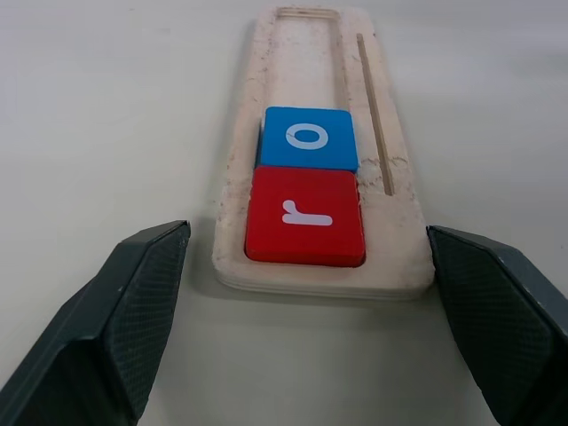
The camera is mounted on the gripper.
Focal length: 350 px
| the spot at pixel (556, 300) z distance from camera | 0.06 m |
| closer one (the wooden tray at pixel (298, 62), the spot at pixel (548, 300)) | The spot at pixel (548, 300) |
| depth to the spot at pixel (233, 212) | 0.10 m |
| the spot at pixel (227, 246) observed depth | 0.09 m |
| the spot at pixel (303, 218) vs the spot at pixel (179, 186) farther | The spot at pixel (179, 186) |
| the spot at pixel (226, 374) range from camera | 0.08 m |
| the wooden tray at pixel (298, 62) to the spot at pixel (227, 246) straight line | 0.11 m |
